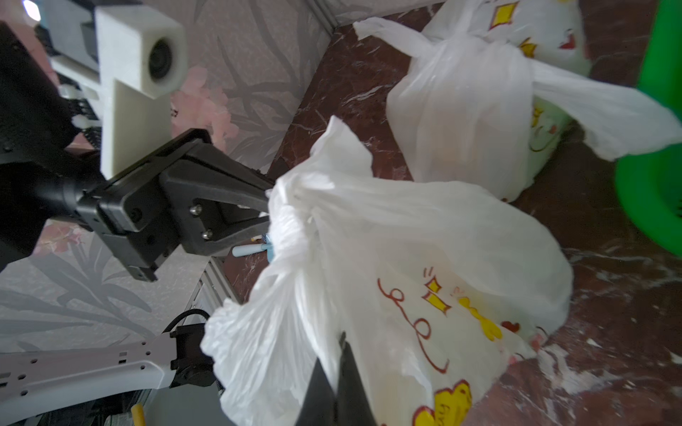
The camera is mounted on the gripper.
The vector from the surface at column 295, row 56 to the surface at column 440, row 18 has a length of 19.1 in.
The vector from the surface at column 281, row 312 to the surface at column 241, row 175 has a length of 3.9 in.
The vector from the surface at column 588, row 177 to the surface at column 59, row 239 has a length of 26.5 in.
Of the two, the surface at column 281, row 312 and the surface at column 588, row 177, the one nearest the camera is the surface at column 281, row 312.
In camera coordinates, the surface at column 440, row 18 has a depth of 11.8 in.
From where the picture was taken, the surface at column 166, row 70 is about 5.1 in away.
Of the surface at column 241, row 175 and the surface at column 59, row 239, the one in front from the camera's view is the surface at column 241, row 175.
The range from the camera to the surface at column 295, row 56 is 26.7 in.
